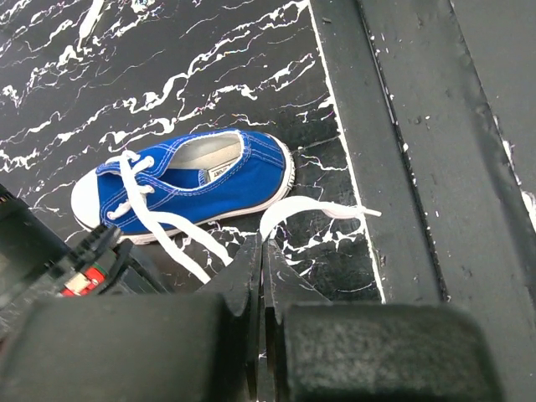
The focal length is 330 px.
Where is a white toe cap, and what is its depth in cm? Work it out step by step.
Pixel: (85, 204)
Opposite edges: (84, 175), (86, 228)
Apparent span = √((86 - 84)² + (228 - 175)²) = 53 px
True span ≈ 5.7 cm
Depth = focal length × true span / apparent span = 330 × 5.7 / 53 = 35.5 cm
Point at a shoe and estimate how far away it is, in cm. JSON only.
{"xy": [244, 158], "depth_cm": 22.3}
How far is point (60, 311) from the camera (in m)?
0.033
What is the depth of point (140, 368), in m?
0.033
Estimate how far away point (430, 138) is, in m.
0.241
